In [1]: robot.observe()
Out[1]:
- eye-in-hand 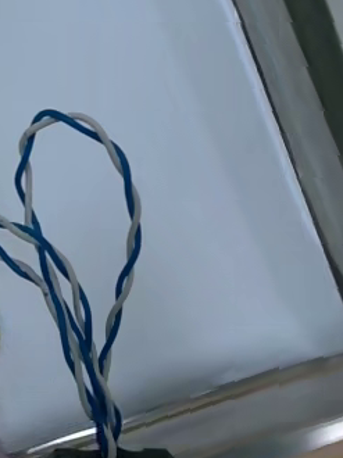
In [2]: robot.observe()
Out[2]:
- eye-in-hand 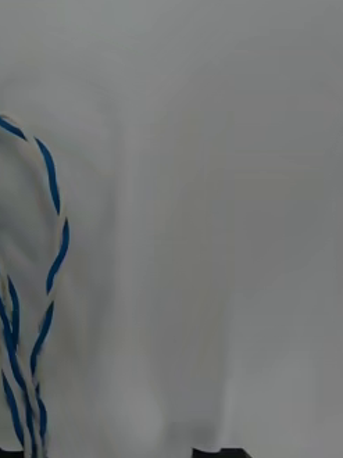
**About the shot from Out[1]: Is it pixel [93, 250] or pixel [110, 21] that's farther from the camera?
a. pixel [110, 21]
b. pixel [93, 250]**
b. pixel [93, 250]

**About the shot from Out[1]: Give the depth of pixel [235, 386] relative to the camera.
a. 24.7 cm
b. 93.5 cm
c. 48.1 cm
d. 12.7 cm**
a. 24.7 cm

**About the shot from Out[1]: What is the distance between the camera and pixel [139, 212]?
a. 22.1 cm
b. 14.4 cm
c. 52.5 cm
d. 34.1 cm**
a. 22.1 cm

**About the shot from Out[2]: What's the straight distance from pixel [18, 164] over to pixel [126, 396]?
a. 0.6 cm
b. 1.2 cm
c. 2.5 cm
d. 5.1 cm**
d. 5.1 cm

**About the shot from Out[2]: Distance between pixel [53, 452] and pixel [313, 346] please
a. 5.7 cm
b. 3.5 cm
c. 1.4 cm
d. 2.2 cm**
a. 5.7 cm

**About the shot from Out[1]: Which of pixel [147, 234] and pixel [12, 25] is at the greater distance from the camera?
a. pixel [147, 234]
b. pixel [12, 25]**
a. pixel [147, 234]

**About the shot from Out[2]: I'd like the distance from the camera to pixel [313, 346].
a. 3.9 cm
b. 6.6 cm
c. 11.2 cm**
c. 11.2 cm

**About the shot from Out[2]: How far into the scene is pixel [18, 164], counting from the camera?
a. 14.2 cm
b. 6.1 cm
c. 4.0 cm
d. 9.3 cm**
d. 9.3 cm

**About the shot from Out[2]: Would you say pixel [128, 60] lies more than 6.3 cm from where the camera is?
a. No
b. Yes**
b. Yes

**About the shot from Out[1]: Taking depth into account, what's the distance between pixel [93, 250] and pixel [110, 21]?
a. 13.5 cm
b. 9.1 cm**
b. 9.1 cm

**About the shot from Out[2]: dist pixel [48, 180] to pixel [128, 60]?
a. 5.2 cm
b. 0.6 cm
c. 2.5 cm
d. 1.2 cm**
c. 2.5 cm

